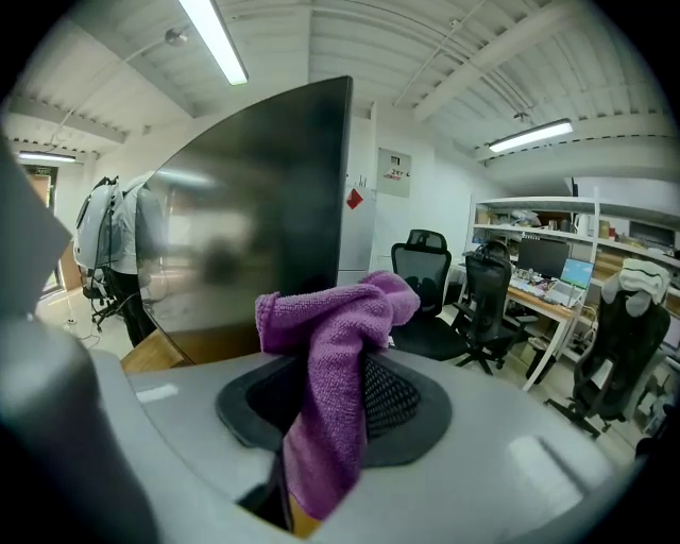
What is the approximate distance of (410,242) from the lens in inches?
44.15

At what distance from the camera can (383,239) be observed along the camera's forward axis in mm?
1833

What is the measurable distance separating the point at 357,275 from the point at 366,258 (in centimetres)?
18.4

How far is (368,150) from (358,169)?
0.30 metres

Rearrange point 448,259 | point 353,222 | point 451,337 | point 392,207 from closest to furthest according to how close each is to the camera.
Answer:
1. point 451,337
2. point 448,259
3. point 353,222
4. point 392,207

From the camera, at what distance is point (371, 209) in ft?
4.63

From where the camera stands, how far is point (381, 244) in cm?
184.7

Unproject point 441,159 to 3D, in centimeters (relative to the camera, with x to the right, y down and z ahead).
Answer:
(147.7, -158.5, 182.2)

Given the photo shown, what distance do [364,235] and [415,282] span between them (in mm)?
621

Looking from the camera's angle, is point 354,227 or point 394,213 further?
point 394,213

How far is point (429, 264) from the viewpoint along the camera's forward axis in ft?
3.68

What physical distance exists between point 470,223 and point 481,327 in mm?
2029

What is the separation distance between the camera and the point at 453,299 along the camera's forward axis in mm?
2319

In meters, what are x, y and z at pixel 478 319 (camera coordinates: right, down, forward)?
(0.931, 0.340, 0.845)

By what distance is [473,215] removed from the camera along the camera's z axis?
80.37 inches

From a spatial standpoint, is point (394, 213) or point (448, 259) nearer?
point (448, 259)

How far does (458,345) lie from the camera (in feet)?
2.64
